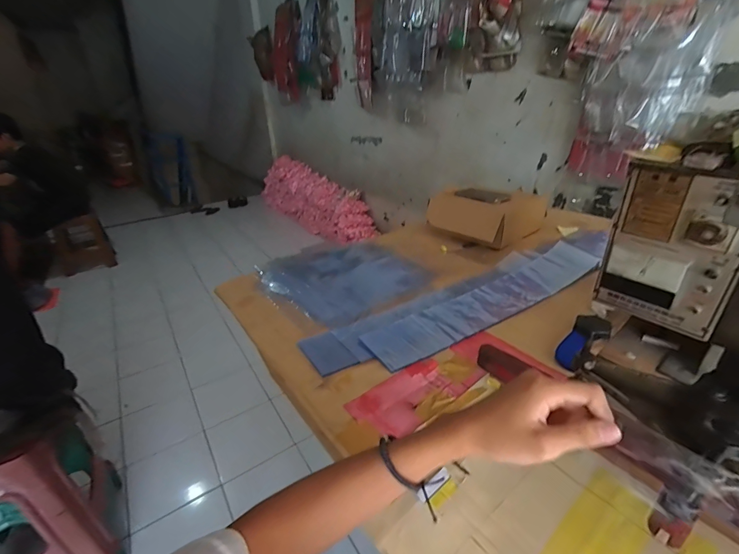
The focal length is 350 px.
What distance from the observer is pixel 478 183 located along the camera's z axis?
7.099ft

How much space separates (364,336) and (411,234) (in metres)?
0.591

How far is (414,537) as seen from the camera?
0.355 metres

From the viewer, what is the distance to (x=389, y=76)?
2150 millimetres

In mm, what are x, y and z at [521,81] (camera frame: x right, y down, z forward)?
(725, -932, 1694)

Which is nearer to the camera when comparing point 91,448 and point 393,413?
point 393,413

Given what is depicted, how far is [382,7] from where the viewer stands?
2.060 metres

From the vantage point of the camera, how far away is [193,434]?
1.495 meters

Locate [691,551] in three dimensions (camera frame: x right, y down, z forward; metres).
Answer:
(0.303, 0.259, 0.333)

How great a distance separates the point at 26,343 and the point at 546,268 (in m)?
1.416

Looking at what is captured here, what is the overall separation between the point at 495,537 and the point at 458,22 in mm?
2024

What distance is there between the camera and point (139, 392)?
171.3cm

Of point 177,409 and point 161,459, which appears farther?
point 177,409

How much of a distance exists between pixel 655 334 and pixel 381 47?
221.9 cm

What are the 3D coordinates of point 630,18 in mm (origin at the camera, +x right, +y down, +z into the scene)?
(895, -887, 1215)

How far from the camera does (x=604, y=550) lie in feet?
1.117

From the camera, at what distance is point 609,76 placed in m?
1.310

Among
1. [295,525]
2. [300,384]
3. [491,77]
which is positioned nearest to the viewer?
[295,525]

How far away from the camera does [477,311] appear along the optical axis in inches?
27.05

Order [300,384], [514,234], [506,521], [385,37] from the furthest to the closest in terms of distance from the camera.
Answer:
[385,37]
[514,234]
[300,384]
[506,521]

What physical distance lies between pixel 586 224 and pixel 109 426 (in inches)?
78.11

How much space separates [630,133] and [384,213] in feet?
6.024
